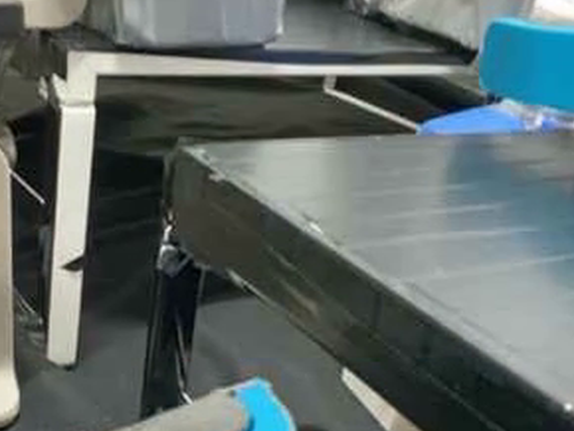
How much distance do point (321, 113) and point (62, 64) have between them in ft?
1.94

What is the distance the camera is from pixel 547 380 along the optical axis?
0.527 ft

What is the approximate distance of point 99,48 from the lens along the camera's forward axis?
364 mm

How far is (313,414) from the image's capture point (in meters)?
0.42

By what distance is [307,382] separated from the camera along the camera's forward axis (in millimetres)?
444

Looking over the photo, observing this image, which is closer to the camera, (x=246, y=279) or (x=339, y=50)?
(x=246, y=279)

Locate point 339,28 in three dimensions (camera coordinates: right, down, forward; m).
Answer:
(0.027, -0.103, 0.500)

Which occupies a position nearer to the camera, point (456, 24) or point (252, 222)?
point (252, 222)

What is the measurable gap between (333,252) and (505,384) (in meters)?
0.06

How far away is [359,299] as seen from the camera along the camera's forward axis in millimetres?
195

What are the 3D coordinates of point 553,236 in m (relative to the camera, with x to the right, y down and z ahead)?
(0.067, 0.006, 0.234)

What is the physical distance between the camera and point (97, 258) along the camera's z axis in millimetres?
530

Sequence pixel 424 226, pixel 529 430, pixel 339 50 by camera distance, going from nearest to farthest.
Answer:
pixel 529 430 → pixel 424 226 → pixel 339 50

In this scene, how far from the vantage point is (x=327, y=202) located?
0.23 metres

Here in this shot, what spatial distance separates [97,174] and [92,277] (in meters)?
0.17

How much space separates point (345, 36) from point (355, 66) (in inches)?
1.56

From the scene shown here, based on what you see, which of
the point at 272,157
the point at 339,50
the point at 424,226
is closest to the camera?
the point at 424,226

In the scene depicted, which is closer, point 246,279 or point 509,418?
point 509,418

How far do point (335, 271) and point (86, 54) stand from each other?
0.655 ft

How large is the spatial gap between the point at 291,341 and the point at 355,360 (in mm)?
284

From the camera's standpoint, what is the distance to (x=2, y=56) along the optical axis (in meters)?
0.38

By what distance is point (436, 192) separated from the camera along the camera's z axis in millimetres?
254

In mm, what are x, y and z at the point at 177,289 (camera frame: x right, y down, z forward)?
(-35, 24, 273)
